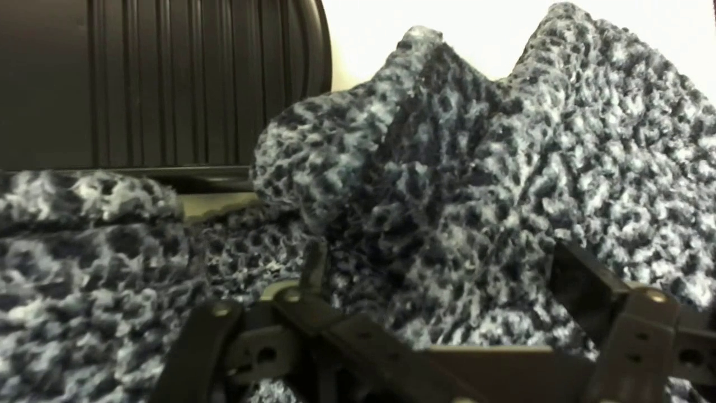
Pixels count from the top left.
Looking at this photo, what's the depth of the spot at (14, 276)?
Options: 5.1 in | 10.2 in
5.1 in
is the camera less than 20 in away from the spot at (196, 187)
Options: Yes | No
Yes
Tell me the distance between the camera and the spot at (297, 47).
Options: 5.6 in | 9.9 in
9.9 in
